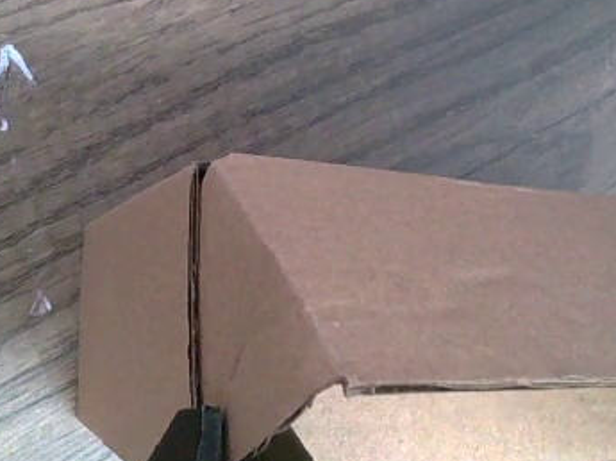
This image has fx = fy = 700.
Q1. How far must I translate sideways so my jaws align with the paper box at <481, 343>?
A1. 29 millimetres right

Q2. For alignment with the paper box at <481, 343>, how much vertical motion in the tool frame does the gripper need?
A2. 22 millimetres up

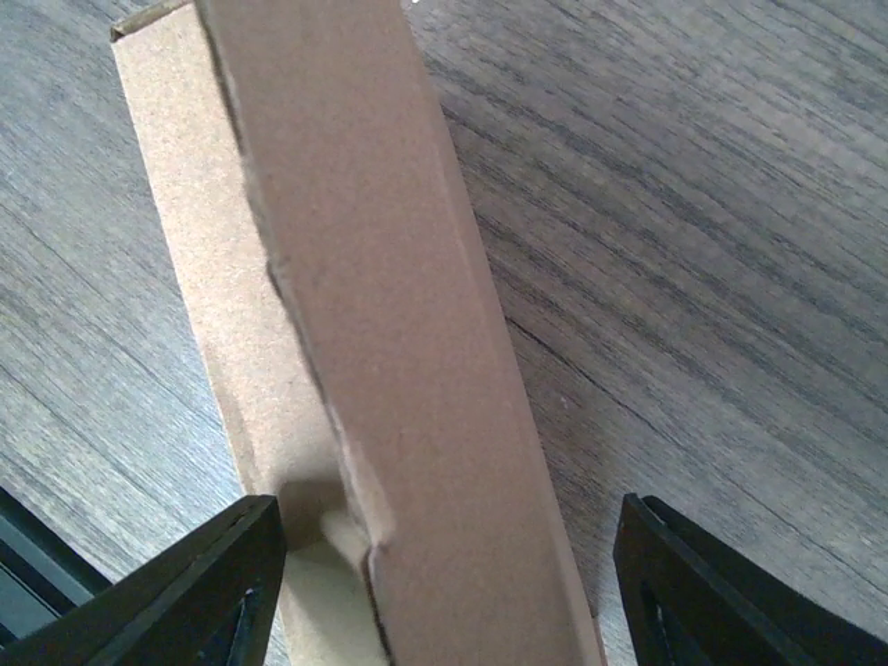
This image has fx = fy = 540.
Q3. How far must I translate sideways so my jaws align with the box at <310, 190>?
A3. 23 millimetres left

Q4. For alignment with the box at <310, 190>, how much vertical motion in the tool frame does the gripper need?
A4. 55 millimetres up

